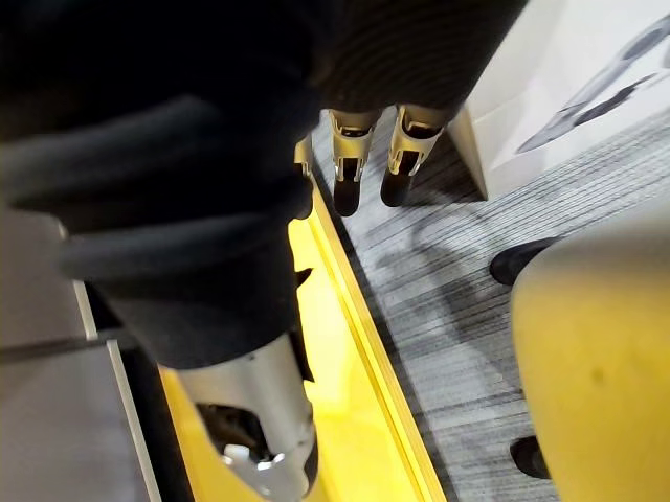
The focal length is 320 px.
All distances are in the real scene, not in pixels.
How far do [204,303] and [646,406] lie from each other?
13.3 centimetres

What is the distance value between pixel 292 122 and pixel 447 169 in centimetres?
56.8

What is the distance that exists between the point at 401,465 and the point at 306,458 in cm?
41.7

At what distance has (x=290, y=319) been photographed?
0.256 feet

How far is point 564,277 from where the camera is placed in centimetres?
13.4

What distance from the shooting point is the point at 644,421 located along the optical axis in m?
0.098

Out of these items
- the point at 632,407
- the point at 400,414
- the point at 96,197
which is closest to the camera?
the point at 96,197

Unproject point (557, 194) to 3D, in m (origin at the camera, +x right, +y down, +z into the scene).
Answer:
(0.350, -0.106, 0.485)

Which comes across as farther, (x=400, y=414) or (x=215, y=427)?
(x=400, y=414)

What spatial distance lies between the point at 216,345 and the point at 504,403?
625mm

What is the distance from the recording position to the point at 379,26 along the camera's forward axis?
0.061 metres

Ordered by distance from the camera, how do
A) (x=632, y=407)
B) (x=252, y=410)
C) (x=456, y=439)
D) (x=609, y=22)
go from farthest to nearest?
(x=456, y=439)
(x=609, y=22)
(x=632, y=407)
(x=252, y=410)

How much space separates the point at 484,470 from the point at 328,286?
1.473 feet

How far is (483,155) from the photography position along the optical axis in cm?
31.8

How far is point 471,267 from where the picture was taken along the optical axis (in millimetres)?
557

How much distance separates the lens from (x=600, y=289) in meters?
0.115

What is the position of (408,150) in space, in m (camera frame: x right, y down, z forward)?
(0.034, -0.048, 0.134)

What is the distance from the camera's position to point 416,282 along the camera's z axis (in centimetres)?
60.6

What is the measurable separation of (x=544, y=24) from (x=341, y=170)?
0.403ft

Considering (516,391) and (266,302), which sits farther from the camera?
(516,391)

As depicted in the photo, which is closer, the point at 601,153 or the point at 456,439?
the point at 601,153

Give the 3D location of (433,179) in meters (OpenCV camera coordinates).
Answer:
(0.194, -0.153, 0.577)

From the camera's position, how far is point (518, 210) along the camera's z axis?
511 mm
